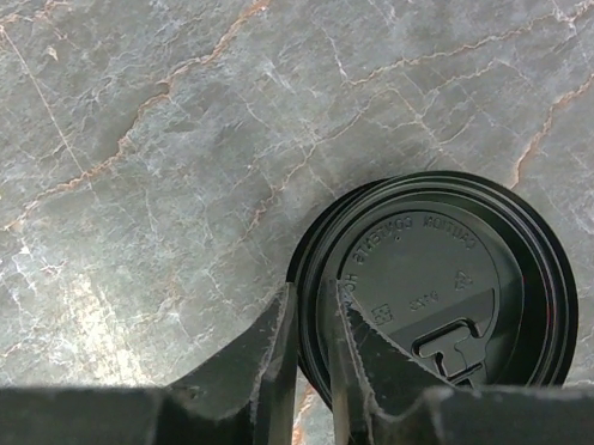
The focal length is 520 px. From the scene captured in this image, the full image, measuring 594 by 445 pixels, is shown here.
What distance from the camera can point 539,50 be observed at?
21.0 centimetres

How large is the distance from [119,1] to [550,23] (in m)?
0.172

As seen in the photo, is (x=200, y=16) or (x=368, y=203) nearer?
(x=368, y=203)

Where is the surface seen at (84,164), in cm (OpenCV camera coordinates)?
(-8.1, -2.2, 20.3)

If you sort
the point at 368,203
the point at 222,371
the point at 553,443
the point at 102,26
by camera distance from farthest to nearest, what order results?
the point at 102,26 → the point at 368,203 → the point at 222,371 → the point at 553,443

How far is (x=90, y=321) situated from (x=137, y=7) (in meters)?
0.122

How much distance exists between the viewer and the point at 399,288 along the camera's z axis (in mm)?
176

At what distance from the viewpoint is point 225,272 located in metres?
0.206

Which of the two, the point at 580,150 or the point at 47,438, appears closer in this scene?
the point at 47,438

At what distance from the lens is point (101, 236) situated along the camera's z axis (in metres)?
0.203

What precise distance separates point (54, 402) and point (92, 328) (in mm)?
184

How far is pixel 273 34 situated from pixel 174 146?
59 millimetres

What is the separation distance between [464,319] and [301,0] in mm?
137

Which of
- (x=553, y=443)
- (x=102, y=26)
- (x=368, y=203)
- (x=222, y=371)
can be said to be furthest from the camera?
(x=102, y=26)

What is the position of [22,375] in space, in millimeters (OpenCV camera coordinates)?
(-107, 59, 203)

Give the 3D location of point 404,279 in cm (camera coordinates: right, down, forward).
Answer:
(3.7, 2.0, 17.6)

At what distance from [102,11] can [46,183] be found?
69 millimetres

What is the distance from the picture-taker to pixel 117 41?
7.97 inches

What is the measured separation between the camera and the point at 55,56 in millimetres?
201

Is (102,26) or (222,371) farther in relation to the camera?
(102,26)

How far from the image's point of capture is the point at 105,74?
7.97 inches

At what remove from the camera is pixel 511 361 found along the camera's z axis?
0.179 m

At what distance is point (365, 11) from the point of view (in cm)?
20.7
